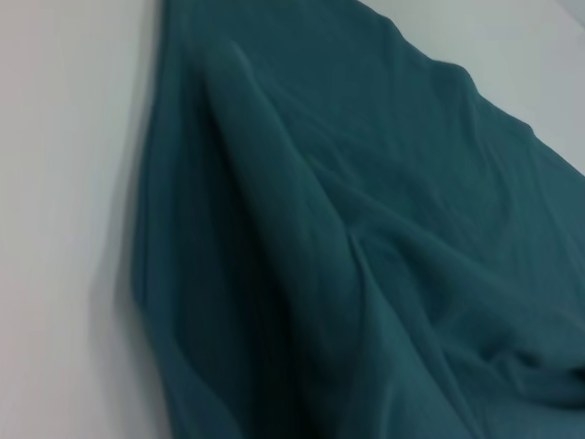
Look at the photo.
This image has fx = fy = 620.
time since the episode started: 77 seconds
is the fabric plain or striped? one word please plain
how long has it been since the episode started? it's been 77 seconds since the episode started.
Out of the shirt at [361, 240] and pixel [27, 134], which is closer in? Pixel [27, 134] is the nearer one.
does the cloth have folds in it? yes, the cloth has several folds in it.
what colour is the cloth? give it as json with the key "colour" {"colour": "teal"}
